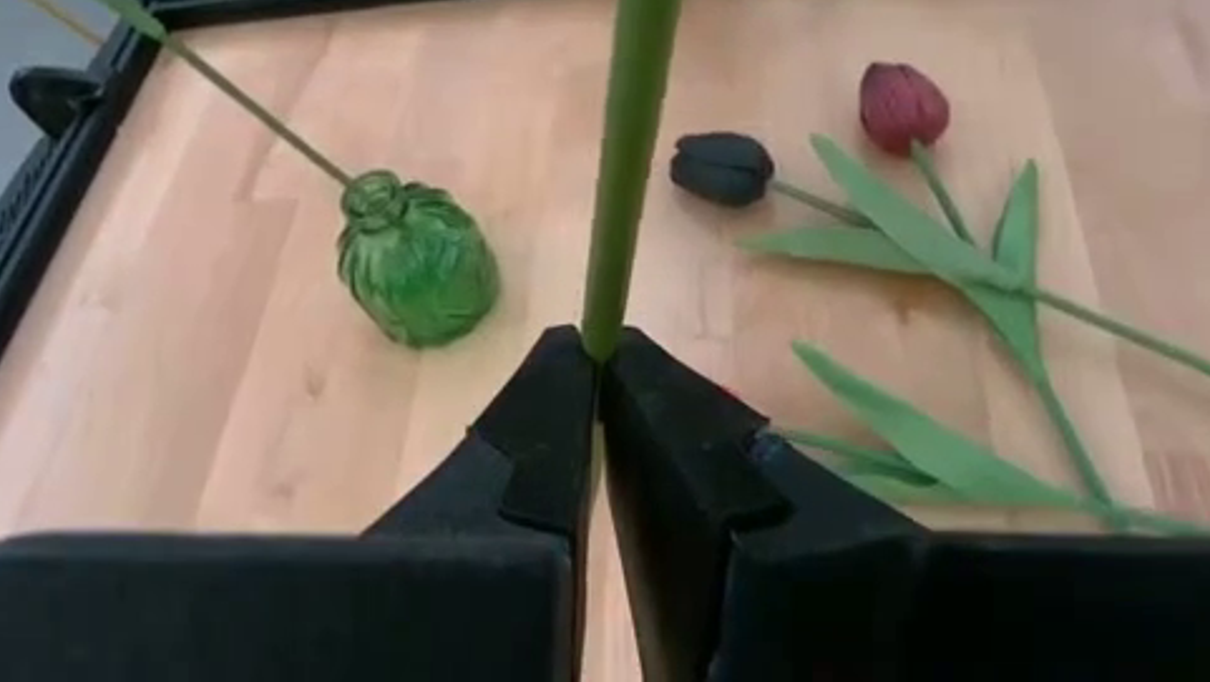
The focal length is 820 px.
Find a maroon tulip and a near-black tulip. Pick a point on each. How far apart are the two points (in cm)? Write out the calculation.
Maroon tulip: pixel (904, 111), depth ≈ 36.1 cm
Near-black tulip: pixel (720, 169), depth ≈ 37.1 cm
Offset in the image plane ≈ 8.4 cm
Depth offset = 37.1 − 36.1 = 1.0 cm
Distance = √(offset in the image plane² + depth offset²) = √(8.4² + 1.0²) = 8.5 cm
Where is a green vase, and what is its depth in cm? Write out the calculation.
Location: (418, 268)
Opposite edges: (348, 184), (473, 326)
Apparent size = √((473 − 348)² + (326 − 184)²) = 189 px
Real size ≈ 8.8 cm
Distance from the camera = focal length × real size / apparent size = 820 × 8.8 / 189 = 38.2 cm
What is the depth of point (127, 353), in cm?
43.3
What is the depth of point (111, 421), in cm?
41.0
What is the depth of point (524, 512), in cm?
6.2
